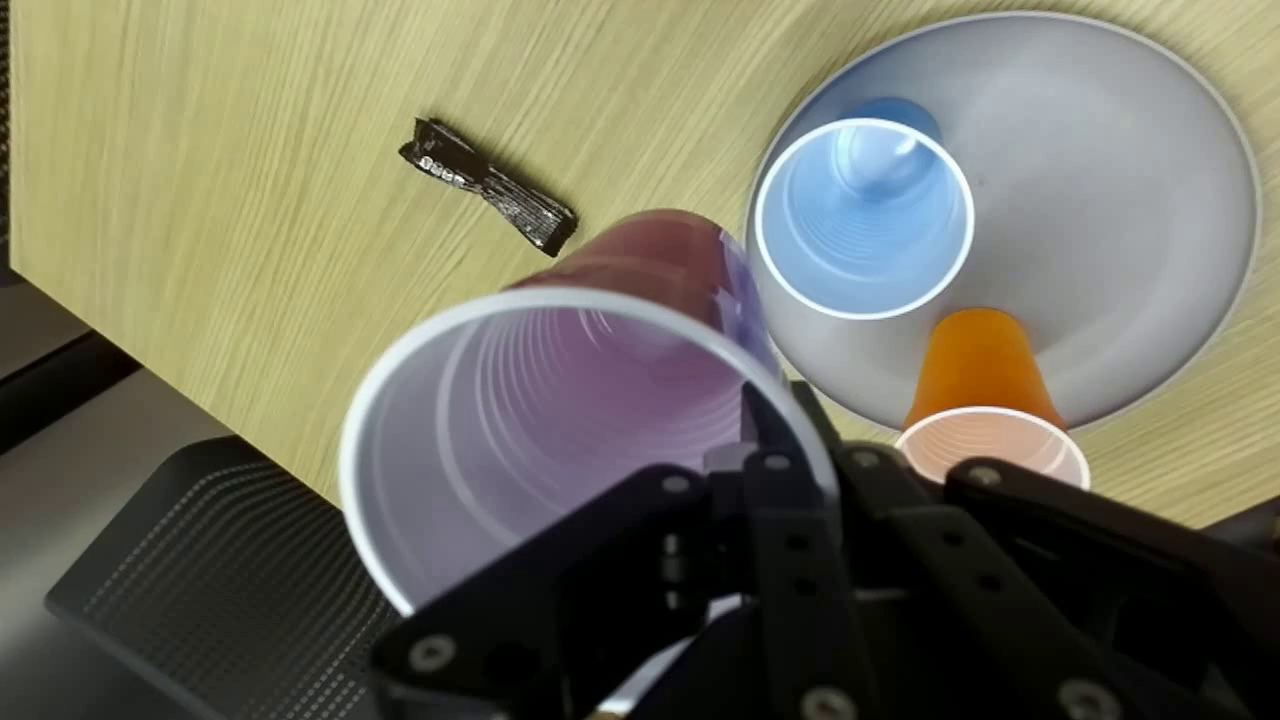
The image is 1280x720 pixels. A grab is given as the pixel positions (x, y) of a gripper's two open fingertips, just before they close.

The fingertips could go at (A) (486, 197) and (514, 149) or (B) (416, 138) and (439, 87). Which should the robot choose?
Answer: A

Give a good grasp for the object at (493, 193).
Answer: [[483, 206], [505, 129]]

